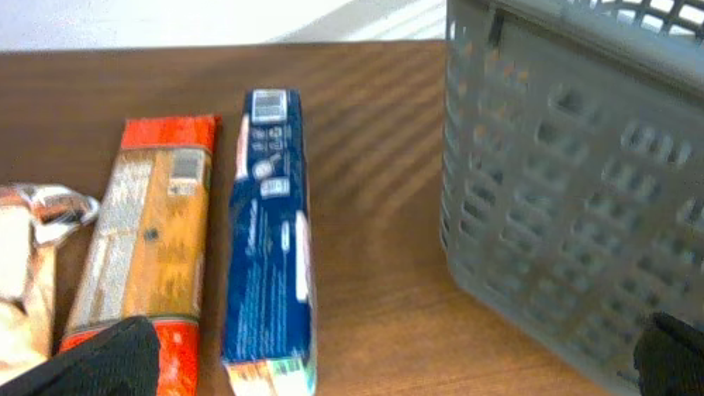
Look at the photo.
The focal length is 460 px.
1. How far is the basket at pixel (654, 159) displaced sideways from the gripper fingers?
right by 96 mm
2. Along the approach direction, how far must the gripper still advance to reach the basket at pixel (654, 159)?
96 mm
